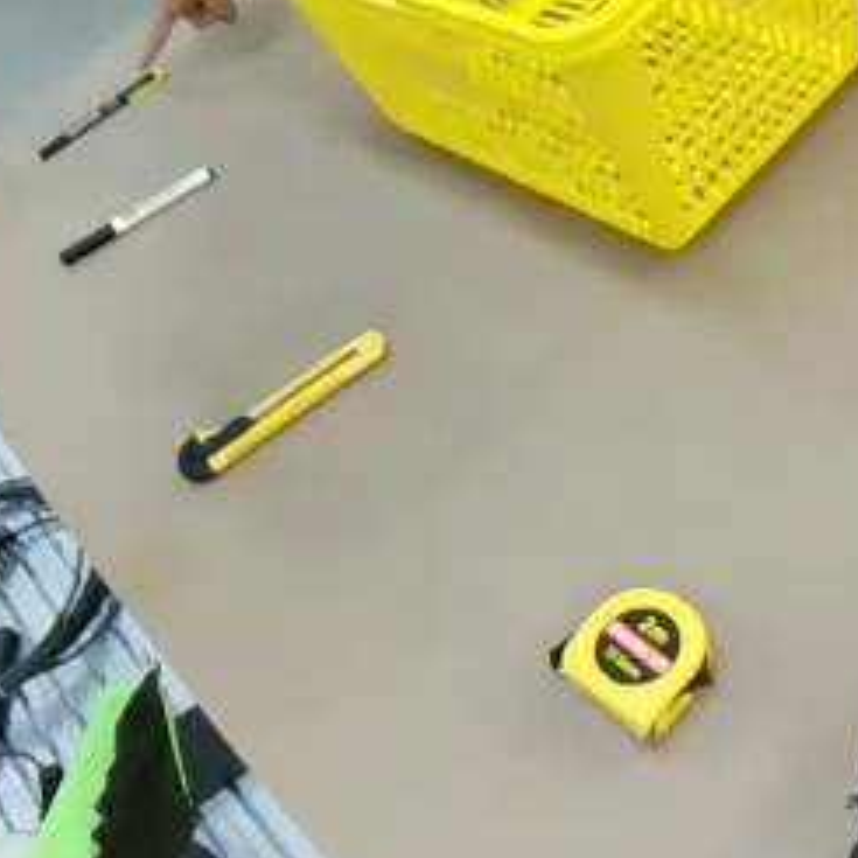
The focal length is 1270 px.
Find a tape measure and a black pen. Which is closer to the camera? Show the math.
Tape measure: at (635, 660), depth ≈ 53.1 cm
Black pen: at (152, 75), depth ≈ 108.7 cm
Depths: 53.1 < 108.7
Closer to the camera: tape measure
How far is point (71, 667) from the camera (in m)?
0.86
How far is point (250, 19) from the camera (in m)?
1.09
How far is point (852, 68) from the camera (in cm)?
74.2
